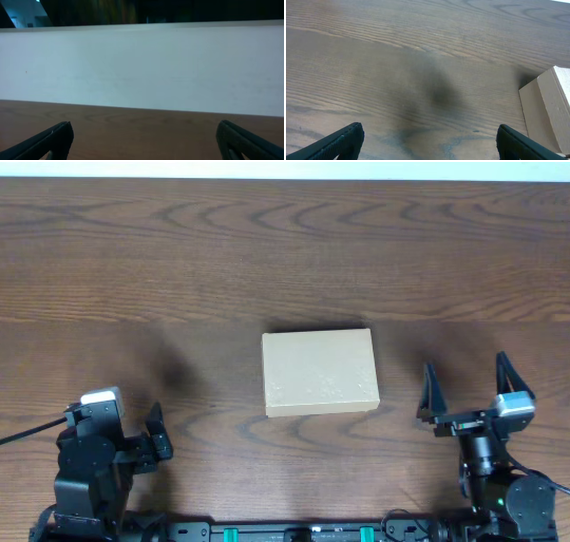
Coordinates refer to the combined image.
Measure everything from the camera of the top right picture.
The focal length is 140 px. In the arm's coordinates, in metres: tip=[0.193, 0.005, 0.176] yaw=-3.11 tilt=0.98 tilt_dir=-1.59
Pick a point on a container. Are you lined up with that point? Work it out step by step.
Container: at (548, 110)
Where the gripper would land if lowered vertically: (420, 151)
Error right in the image ≈ 0.214 m
Error up in the image ≈ 0.059 m
Image right, in the arm's axes = (cos(yaw), sin(yaw)) = (cos(-3.11), sin(-3.11)) = (-1.000, -0.032)
Image up, in the arm's axes = (-sin(yaw), cos(yaw)) = (0.032, -1.000)
Move = error right × image right + error up × image up = 0.214 × (-1.000, -0.032) + 0.059 × (0.032, -1.000) = (-0.212, -0.066) m
New position = tip + move = (0.193, 0.005) + (-0.212, -0.066) = (-0.019, -0.061) m
Distance to move = √((-0.212)² + (-0.066)²) = 0.222 m
Lined up (within 0.02 m)? 0.222 ≥ 0.02, so no
